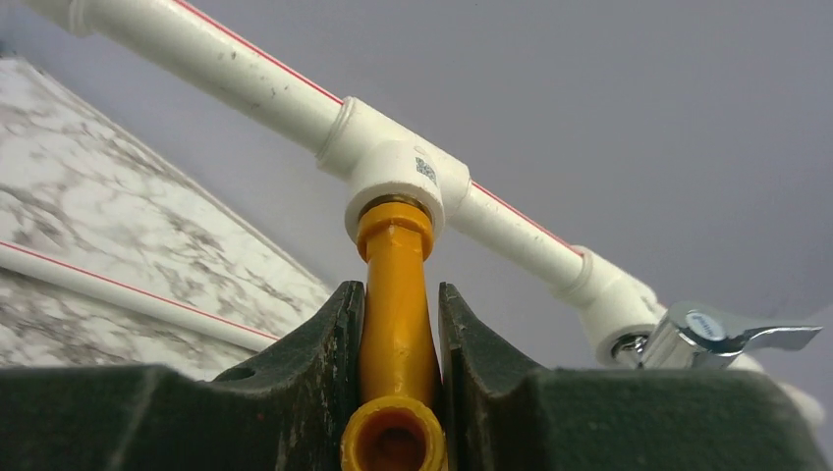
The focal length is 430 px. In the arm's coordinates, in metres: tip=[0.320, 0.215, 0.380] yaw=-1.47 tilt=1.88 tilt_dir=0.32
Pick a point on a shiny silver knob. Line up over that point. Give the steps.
Shiny silver knob: pixel (701, 336)
Going straight down, the gripper lands at: (404, 291)
Gap right in the picture ≈ 0.112 m
Gap up in the picture ≈ 0.008 m, ignoring height (the point only appears below the landing spot because of the viewpoint)
Picture right, in the arm's axes = (cos(yaw), sin(yaw)) = (cos(-1.47), sin(-1.47)) = (0.101, -0.995)
Picture up, in the arm's axes = (-sin(yaw), cos(yaw)) = (0.995, 0.101)
Move = gap right × picture right + gap up × picture up = 0.112 × (0.101, -0.995) + 0.008 × (0.995, 0.101) = (0.019, -0.111) m
Target = tip + move = (0.320, 0.215) + (0.019, -0.111) = (0.339, 0.104) m
Length of the move = √(0.019² + (-0.111)²) = 0.113 m
Lined up to begin with (within 0.02 m)? 0.113 ≥ 0.02, so no
